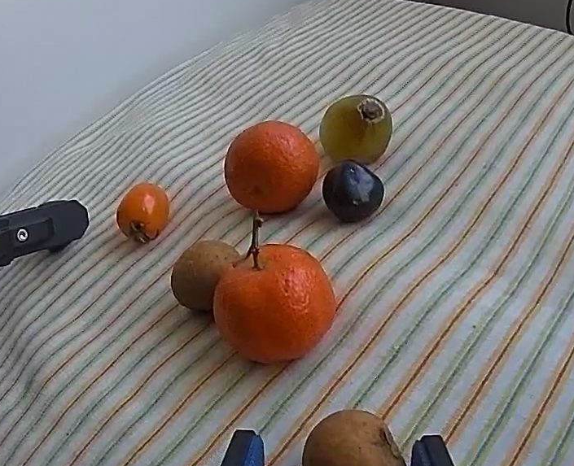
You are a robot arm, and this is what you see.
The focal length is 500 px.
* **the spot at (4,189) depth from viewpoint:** 32.6 centimeters
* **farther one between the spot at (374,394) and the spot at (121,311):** the spot at (121,311)
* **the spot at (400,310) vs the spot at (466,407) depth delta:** 3.1 centimeters
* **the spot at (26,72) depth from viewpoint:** 30.9 centimeters
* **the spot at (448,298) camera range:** 15.7 centimeters
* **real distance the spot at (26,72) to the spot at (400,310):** 30.4 centimeters
